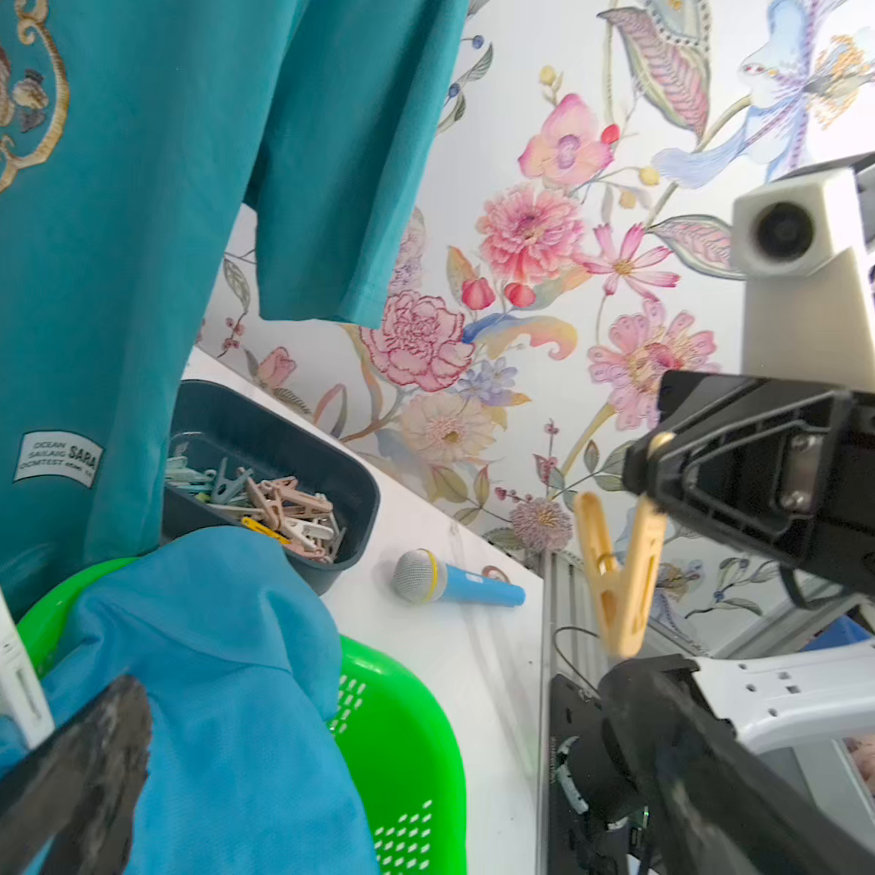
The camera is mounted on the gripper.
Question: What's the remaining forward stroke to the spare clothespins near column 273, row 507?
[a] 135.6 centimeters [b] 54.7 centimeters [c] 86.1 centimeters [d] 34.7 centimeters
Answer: d

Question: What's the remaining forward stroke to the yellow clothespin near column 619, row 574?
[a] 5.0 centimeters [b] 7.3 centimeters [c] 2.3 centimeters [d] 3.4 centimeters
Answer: b

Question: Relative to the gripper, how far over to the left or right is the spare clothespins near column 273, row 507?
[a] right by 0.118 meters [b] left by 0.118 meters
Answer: b

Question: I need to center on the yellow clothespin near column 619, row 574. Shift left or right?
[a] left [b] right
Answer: b

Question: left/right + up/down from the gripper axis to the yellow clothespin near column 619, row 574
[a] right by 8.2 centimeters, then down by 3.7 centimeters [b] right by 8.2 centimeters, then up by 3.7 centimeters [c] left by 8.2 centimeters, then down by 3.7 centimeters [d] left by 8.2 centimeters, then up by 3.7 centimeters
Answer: a

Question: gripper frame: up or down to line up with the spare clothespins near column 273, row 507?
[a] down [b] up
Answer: a

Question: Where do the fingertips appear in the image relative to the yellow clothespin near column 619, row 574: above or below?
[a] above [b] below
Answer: b

